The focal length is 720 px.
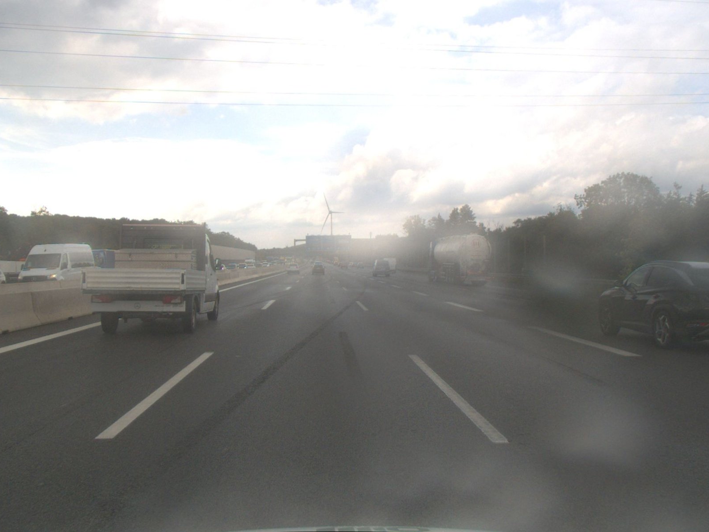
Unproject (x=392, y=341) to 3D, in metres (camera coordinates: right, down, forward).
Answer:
(0.76, 1.45, 14.42)

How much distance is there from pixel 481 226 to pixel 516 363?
42537mm

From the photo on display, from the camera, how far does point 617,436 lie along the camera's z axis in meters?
6.58

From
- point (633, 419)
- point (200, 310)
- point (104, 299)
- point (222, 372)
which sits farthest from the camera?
point (200, 310)

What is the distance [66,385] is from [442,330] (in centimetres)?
986

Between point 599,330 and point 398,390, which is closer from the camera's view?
point 398,390

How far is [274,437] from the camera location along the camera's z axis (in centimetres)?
634

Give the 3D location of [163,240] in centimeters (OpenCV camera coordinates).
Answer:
(-409, -51, 1519)

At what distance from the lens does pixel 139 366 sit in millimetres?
10594

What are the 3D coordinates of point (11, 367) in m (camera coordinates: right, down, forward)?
(-5.13, 1.45, 10.58)

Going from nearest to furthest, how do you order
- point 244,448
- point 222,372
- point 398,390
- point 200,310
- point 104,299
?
point 244,448
point 398,390
point 222,372
point 104,299
point 200,310

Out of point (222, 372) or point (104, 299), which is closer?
point (222, 372)

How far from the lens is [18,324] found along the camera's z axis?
15.6 m

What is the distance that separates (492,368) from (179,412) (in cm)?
518

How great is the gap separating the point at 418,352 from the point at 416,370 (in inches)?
80.2

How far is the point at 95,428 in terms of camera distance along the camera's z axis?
21.6 ft

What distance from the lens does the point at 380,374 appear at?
10.1m

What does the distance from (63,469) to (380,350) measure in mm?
8082

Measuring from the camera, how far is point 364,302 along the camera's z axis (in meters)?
28.8

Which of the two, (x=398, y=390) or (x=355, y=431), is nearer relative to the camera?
(x=355, y=431)

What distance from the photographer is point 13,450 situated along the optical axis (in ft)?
19.1

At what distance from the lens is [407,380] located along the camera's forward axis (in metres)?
9.72

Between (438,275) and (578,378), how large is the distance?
2110 inches
